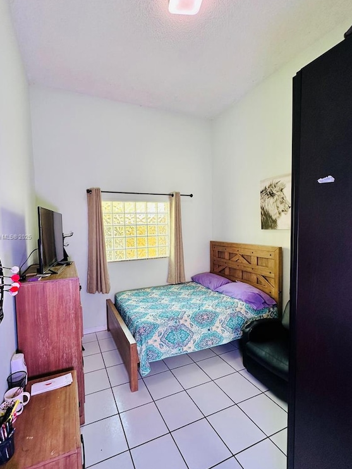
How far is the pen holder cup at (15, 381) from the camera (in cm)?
127.2
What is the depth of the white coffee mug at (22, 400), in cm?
115.2
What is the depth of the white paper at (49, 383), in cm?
135.4
